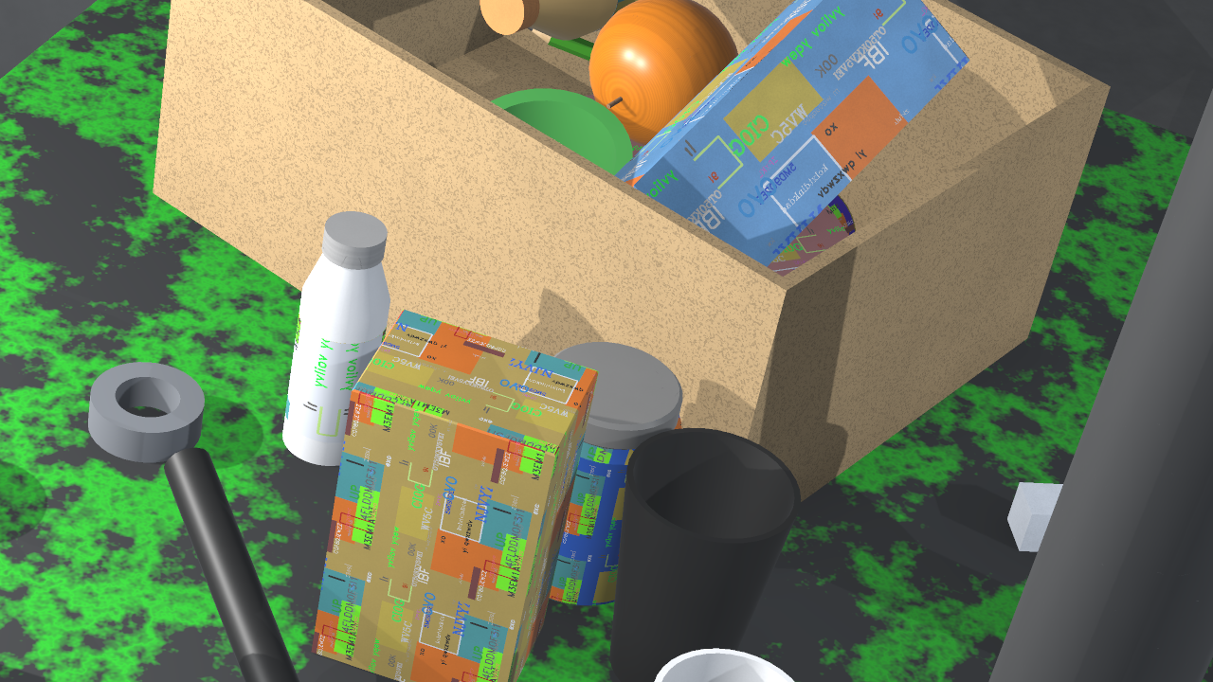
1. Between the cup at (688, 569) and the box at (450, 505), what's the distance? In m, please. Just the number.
0.11
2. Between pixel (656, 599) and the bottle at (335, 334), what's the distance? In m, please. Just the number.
0.21
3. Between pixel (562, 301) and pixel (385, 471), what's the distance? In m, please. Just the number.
0.20
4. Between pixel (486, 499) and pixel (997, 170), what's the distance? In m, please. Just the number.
0.36
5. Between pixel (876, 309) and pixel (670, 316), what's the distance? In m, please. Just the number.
0.11
